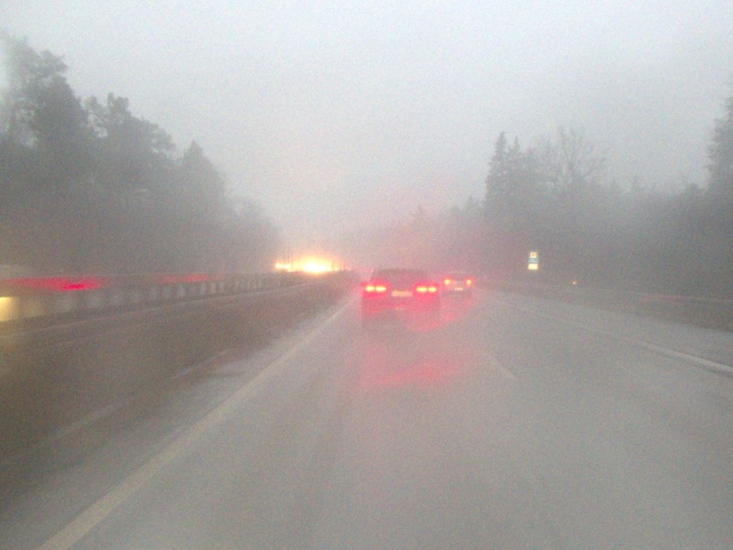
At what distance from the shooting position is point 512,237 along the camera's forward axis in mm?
79384

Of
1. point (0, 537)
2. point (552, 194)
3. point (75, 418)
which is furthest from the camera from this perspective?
point (552, 194)

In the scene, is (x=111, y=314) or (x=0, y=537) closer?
(x=0, y=537)

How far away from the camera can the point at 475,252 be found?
3138 inches

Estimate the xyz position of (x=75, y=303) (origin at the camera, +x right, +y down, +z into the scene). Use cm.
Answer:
(-347, 32, 1394)

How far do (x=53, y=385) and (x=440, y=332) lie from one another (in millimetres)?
14499

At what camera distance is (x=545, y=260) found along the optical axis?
79112 millimetres

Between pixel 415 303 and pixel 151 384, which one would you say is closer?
pixel 151 384

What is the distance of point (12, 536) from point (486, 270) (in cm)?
7359

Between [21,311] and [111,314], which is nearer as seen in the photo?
[21,311]

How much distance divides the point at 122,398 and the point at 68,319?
2.00 metres

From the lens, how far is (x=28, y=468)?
8.61 m

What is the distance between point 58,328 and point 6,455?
5.96 meters

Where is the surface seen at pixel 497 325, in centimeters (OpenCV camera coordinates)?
(908, 332, 7943)

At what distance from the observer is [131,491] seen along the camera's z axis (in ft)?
26.6

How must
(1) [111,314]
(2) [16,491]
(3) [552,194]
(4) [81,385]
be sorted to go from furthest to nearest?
(3) [552,194] > (1) [111,314] > (4) [81,385] > (2) [16,491]

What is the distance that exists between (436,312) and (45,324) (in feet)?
47.8

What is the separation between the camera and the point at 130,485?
815 cm

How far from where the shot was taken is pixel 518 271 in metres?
79.3

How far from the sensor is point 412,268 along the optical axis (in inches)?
1011

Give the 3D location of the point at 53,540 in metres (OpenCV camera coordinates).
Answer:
(-1.72, 1.40, 6.46)

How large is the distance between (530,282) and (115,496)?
72.4 metres

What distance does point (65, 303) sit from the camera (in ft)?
45.8
